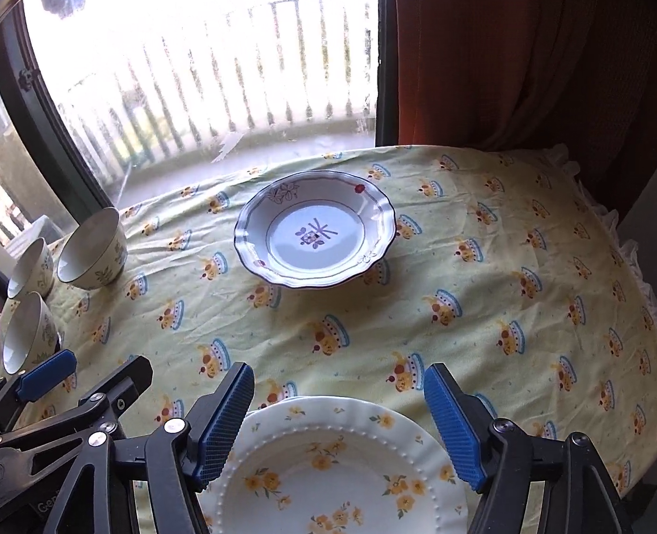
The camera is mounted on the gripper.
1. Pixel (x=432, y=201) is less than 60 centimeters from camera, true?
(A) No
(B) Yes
B
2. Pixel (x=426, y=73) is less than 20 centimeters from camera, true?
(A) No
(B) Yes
A
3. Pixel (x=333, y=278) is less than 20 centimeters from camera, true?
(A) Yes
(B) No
B
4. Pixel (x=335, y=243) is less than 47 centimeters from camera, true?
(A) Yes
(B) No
A
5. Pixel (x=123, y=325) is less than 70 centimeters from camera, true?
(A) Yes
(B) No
A
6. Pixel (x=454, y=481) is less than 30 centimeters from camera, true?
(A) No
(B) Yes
B
